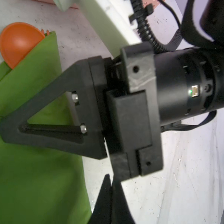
What's the camera's distance to the spoon at <18, 44>?
~11.5 cm
How long is it, the spoon at <18, 44>?
~3.8 cm
